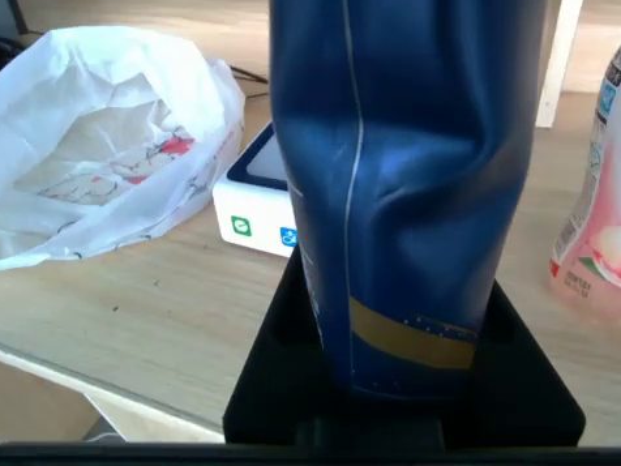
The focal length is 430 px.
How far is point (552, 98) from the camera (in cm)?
44.7
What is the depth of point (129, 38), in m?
0.496
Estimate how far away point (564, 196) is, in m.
0.373
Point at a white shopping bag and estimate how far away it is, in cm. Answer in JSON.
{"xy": [89, 127], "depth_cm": 55.1}
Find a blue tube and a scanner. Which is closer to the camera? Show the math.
Blue tube: at (407, 179), depth ≈ 5.0 cm
Scanner: at (258, 204), depth ≈ 31.9 cm
Depths: 5.0 < 31.9
Closer: blue tube
